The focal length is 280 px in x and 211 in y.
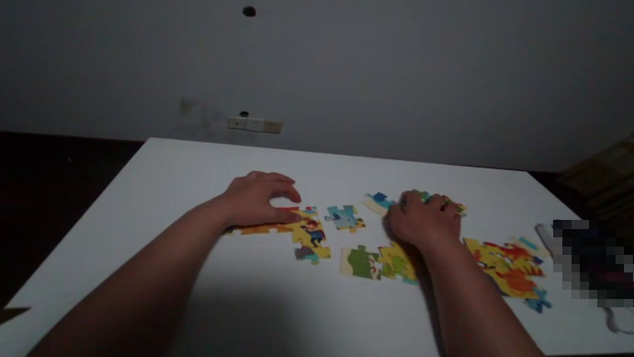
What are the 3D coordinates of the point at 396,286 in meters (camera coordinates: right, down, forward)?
(0.106, 0.188, 0.405)

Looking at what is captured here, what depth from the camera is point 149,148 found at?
0.540m

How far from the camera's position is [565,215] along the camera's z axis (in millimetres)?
615

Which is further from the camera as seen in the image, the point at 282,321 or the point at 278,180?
the point at 278,180

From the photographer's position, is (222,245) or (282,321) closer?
(282,321)

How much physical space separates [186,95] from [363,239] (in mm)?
1147

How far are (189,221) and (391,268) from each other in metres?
0.289

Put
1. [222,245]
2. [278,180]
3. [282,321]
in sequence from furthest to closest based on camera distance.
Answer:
1. [278,180]
2. [222,245]
3. [282,321]

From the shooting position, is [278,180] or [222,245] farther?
[278,180]

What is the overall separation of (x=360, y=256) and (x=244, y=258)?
0.537 ft

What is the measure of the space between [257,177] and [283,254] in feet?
0.518

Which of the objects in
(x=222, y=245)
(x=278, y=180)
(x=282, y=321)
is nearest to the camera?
(x=282, y=321)

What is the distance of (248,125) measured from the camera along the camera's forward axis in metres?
1.336

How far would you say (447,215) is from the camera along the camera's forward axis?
0.465 metres

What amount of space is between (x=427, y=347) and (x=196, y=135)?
1288 millimetres

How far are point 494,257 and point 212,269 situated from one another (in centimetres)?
42.8

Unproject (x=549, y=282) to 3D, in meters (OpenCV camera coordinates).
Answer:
(0.352, 0.205, 0.460)

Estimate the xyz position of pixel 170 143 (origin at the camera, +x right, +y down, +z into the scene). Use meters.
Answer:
(-0.291, -0.091, 0.547)

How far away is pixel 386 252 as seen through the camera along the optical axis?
1.447 ft

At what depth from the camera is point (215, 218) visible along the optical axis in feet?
1.184

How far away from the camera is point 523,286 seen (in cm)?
44.0

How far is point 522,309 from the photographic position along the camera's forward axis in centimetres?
41.7

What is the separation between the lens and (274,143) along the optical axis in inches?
57.77
